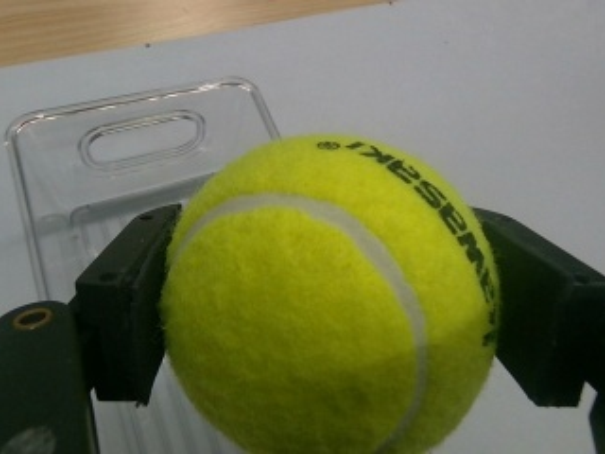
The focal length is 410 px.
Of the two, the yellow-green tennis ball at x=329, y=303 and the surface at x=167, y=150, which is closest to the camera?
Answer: the yellow-green tennis ball at x=329, y=303
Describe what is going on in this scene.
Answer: A dark two-fingered gripper has a bright yellow-green tennis ball between its jaws. Behind the ball, a clear plastic tray with an oval handle opening rests on a pale grey-white surface. A strip of light wood grain shows along the top edge.
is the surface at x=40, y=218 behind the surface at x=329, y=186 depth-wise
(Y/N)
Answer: Y
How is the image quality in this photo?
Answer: The photo is a little soft and grainy, with dull, even lighting, but the main objects are still easy to make out.
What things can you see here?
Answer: There is a tennis ball, two dark gripper fingers, a clear plastic tray with a handle slot, a pale flat surface and a strip of wood-grain surface.
